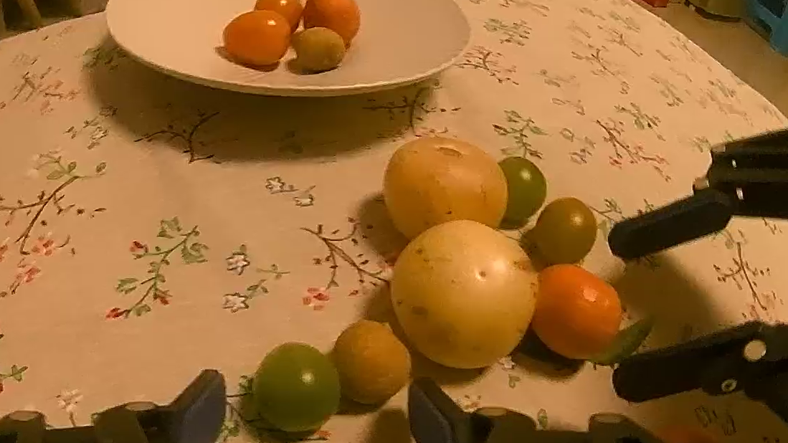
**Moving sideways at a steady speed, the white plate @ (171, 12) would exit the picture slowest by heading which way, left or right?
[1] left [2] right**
2

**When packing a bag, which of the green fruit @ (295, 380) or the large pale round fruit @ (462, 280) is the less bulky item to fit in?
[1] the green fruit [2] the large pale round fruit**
1

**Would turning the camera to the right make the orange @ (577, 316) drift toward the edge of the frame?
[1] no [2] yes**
1

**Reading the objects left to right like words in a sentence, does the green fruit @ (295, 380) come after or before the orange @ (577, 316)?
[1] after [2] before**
2

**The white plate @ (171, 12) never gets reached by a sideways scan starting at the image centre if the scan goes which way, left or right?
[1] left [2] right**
2

